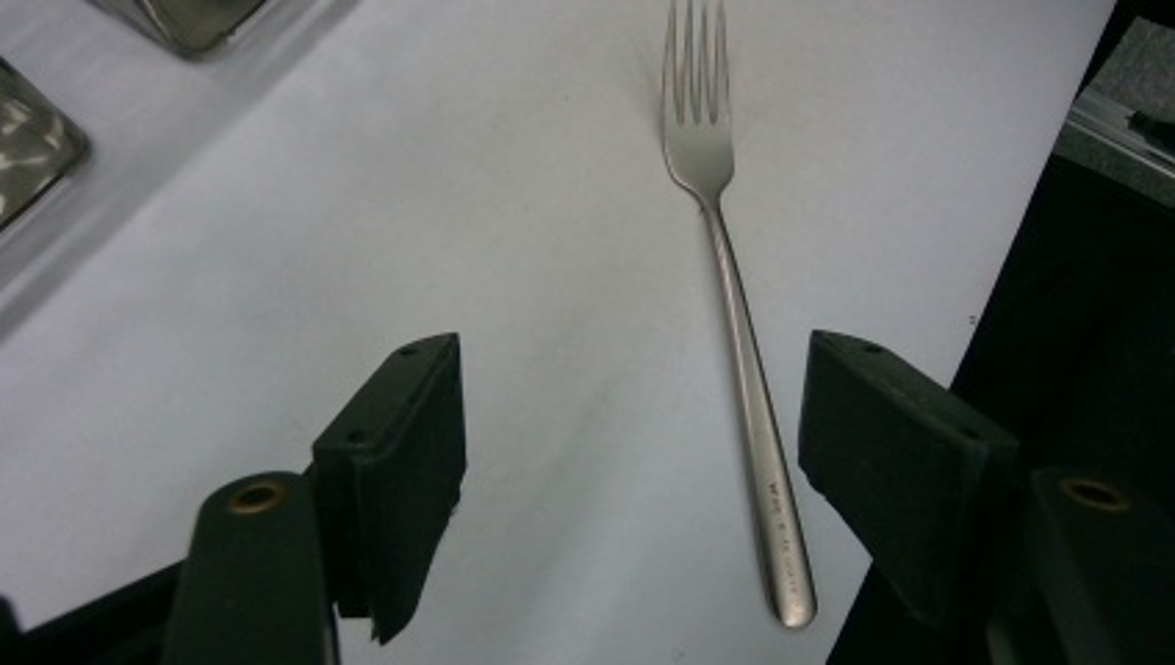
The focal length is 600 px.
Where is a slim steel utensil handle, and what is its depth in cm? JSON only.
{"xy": [777, 519], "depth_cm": 17.0}
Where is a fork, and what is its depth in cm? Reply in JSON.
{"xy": [696, 78], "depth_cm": 21.4}
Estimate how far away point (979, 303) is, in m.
0.197
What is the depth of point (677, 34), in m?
0.219
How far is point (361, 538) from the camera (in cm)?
6.7
